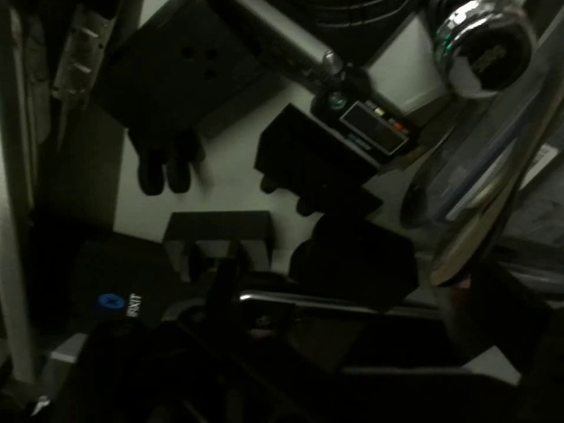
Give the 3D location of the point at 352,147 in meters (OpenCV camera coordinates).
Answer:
(0.043, -0.039, 0.266)

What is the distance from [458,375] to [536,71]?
0.166m

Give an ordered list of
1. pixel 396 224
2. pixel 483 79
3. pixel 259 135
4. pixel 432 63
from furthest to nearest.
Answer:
1. pixel 396 224
2. pixel 259 135
3. pixel 432 63
4. pixel 483 79

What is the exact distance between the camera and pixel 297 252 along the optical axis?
0.983 feet

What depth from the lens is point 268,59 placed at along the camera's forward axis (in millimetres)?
240

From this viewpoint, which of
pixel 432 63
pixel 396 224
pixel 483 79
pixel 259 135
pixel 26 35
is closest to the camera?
pixel 483 79

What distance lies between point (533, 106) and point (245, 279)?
0.772 feet

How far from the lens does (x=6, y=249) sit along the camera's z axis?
272 millimetres

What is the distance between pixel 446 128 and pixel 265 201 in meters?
0.133

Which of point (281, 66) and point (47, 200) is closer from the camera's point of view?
point (281, 66)

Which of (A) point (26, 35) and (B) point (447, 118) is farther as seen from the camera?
(B) point (447, 118)

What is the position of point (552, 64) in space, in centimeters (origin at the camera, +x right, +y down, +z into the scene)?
(12.2, -6.6, 19.8)

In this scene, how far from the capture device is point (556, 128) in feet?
0.744

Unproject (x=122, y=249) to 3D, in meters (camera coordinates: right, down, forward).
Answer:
(-0.125, 0.030, 0.335)

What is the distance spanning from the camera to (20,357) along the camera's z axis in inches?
14.98

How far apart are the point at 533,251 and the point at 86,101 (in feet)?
0.984

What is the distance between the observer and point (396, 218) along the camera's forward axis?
32.0cm

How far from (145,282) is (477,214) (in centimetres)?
25.4

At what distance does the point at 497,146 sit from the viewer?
0.222m

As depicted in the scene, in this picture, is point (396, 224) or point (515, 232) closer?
point (515, 232)

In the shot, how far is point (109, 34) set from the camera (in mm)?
231

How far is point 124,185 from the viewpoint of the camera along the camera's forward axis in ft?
1.035

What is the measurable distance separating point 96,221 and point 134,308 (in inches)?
3.36
